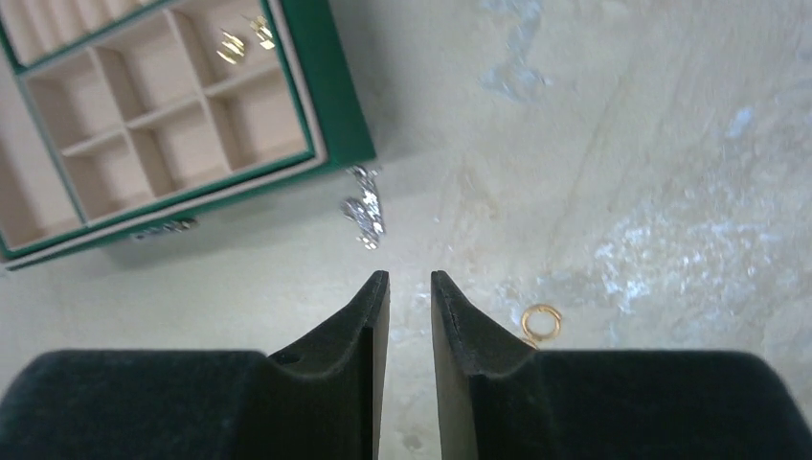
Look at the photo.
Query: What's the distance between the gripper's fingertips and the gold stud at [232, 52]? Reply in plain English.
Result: The Euclidean distance from the gripper fingertips to the gold stud at [232, 52] is 147 mm.
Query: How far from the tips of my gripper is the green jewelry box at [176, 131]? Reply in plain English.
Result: The straight-line distance between the gripper tips and the green jewelry box at [176, 131] is 161 mm.
